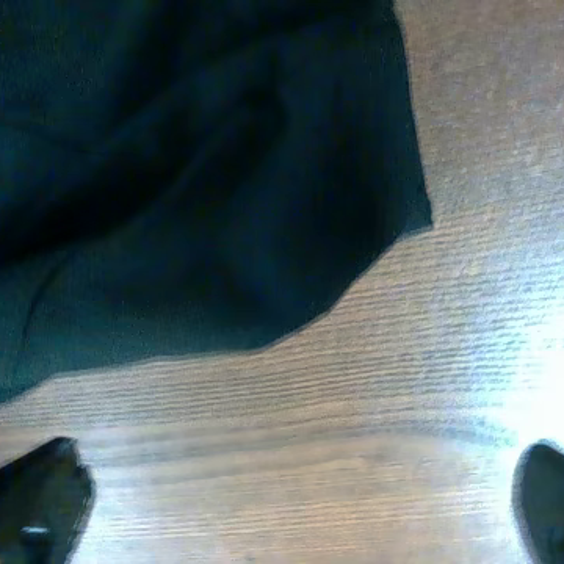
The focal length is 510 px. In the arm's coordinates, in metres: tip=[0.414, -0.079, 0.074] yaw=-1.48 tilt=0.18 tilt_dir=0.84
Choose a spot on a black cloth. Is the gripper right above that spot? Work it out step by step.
Black cloth: at (115, 177)
Spot straight below the gripper: (331, 313)
Error right in the picture ≈ -0.069 m
Error up in the picture ≈ 0.044 m
Picture right, in the arm's axes = (cos(yaw), sin(yaw)) = (cos(-1.48), sin(-1.48)) = (0.091, -0.996)
Picture up, in the arm's axes = (-sin(yaw), cos(yaw)) = (0.996, 0.091)
Move = error right × picture right + error up × picture up = -0.069 × (0.091, -0.996) + 0.044 × (0.996, 0.091) = (0.038, 0.073) m
Goal = tip + move = (0.414, -0.079) + (0.038, 0.073) = (0.452, -0.006) m
Length of the move = √(0.038² + 0.073²) = 0.082 m
Lined up (within 0.02 m)? 0.082 ≥ 0.02, so no
